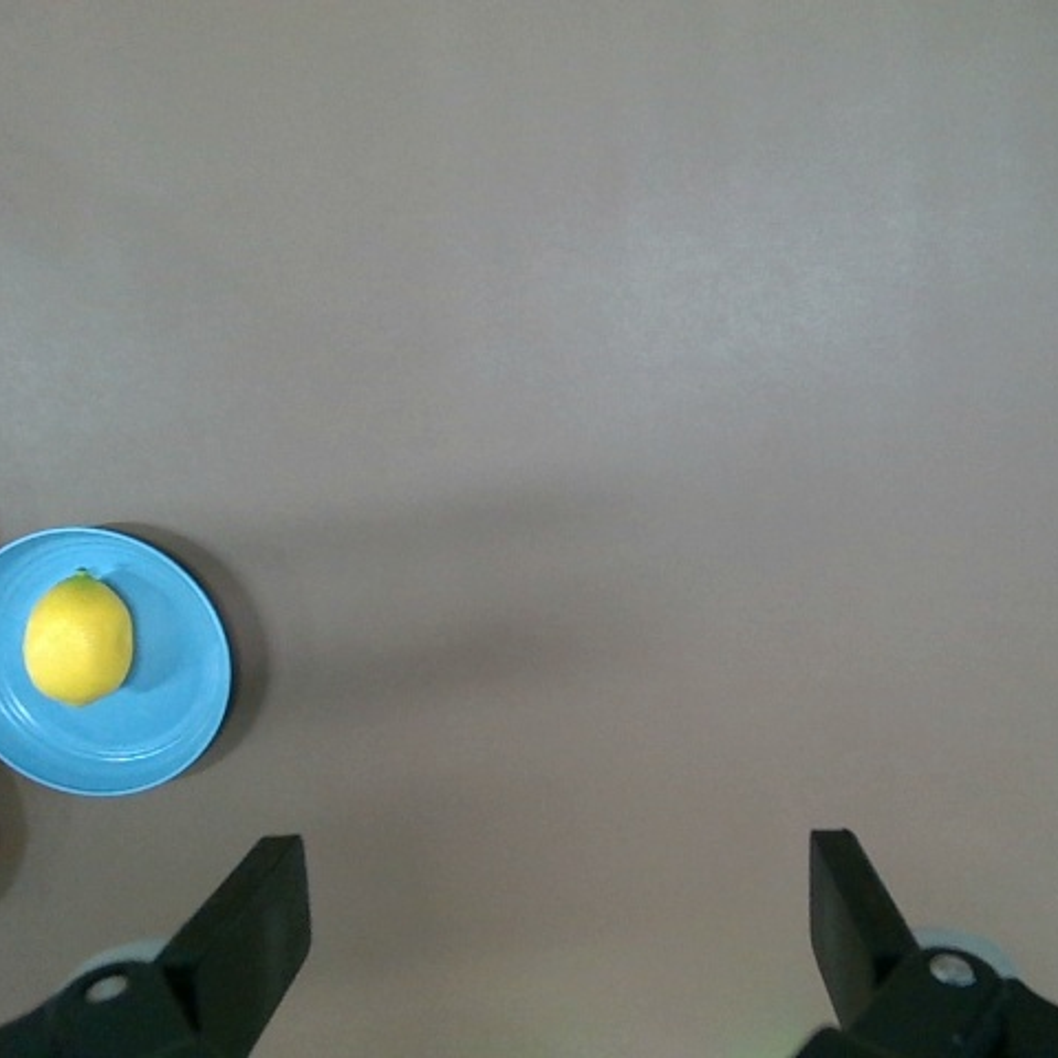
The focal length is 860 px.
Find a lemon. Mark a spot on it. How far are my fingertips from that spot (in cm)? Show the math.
Where the fingertips would meet: at (562, 843), depth ≈ 16.4 cm
Lemon: at (78, 640), depth ≈ 55.3 cm
Forward = object depth - fingertip depth = 55.3 - 16.4 = 38.9 cm
Right of the fingertips ≈ -34.2 cm
Down from the fingertips ≈ 1.1 cm
Distance = √(forward² + right² + down²) = √(38.9² + (-34.2)² + 1.1²) = 51.8 cm
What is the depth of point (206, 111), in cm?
56.0
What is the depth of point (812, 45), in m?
0.556
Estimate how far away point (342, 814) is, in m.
0.640
